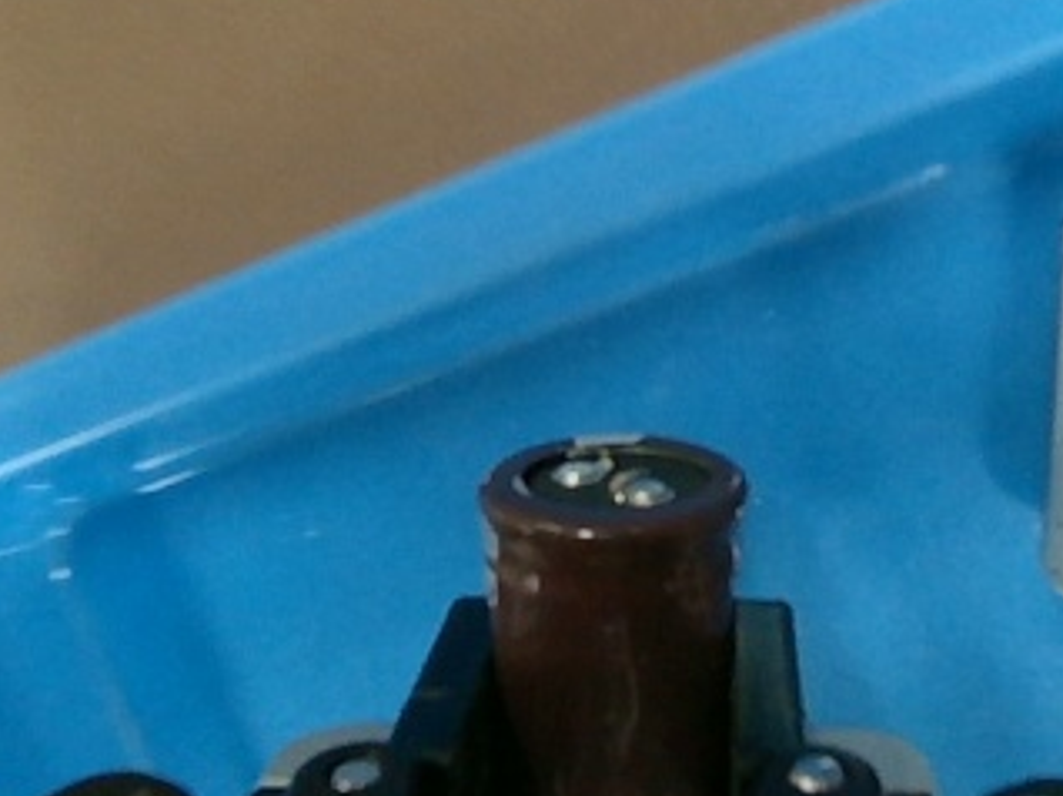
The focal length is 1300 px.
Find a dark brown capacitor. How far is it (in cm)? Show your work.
Location: (610, 533)
Edge pixels: (513, 729), (727, 729)
Size in the image = 727 - 513 = 214 px
Actual size ≈ 2.2 cm
Distance = focal length × actual size / size in the image = 1300 × 2.2 / 214 = 13.4 cm
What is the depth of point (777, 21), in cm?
17.8
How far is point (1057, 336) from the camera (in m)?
0.158
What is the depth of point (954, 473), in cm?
18.0
